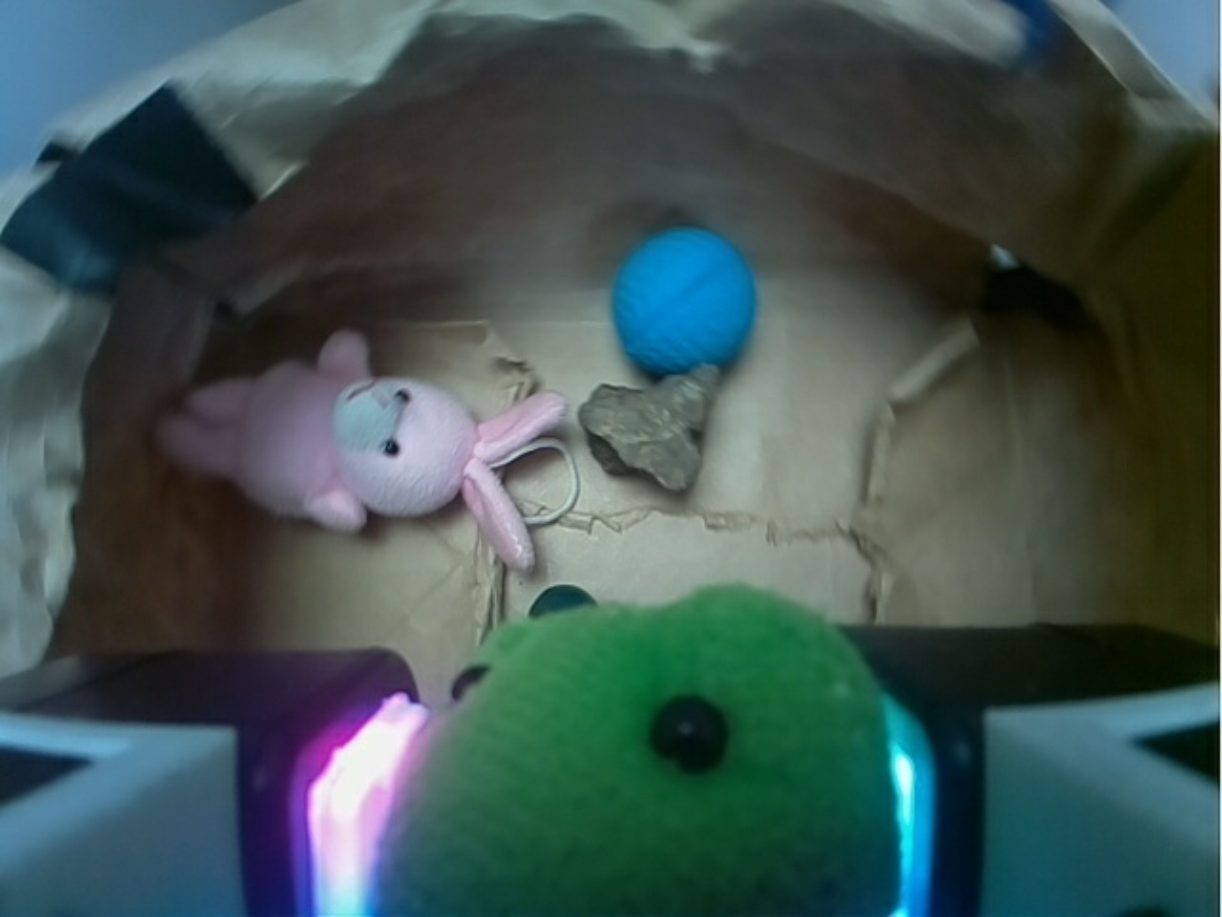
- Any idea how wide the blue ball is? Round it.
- 4 centimetres
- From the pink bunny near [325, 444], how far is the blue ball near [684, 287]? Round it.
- 10 centimetres
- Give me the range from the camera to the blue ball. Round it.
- 16 centimetres
